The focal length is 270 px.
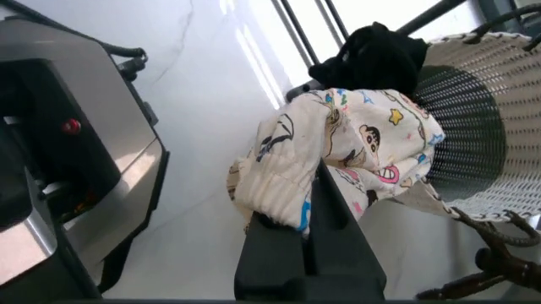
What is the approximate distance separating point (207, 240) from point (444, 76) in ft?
2.495

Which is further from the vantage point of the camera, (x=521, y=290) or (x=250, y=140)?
(x=521, y=290)

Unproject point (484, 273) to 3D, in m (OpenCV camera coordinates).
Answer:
(0.701, 0.398, 0.888)

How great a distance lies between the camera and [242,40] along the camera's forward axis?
0.833 meters

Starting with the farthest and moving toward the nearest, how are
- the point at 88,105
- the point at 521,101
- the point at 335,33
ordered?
1. the point at 335,33
2. the point at 521,101
3. the point at 88,105

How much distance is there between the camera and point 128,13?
0.750 m

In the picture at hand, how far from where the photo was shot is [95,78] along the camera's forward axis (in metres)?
0.482

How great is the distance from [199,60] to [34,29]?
1.299ft

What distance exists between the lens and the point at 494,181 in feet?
2.227

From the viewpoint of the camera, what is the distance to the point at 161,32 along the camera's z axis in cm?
77.2

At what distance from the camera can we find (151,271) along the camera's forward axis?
0.747m

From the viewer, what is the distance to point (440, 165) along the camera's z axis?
818 mm

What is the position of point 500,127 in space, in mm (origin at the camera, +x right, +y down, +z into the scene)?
(584, -61, 689)

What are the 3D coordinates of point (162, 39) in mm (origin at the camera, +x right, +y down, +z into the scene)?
(-307, -321, 772)

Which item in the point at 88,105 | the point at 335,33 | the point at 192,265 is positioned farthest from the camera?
the point at 335,33

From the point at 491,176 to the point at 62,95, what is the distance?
3.165 feet

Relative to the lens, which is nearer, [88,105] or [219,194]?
[88,105]

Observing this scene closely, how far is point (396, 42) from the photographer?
426mm

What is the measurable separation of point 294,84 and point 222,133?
27.8 cm

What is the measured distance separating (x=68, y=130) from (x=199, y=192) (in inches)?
15.07

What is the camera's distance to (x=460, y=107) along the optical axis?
739 mm

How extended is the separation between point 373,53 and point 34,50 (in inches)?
22.09
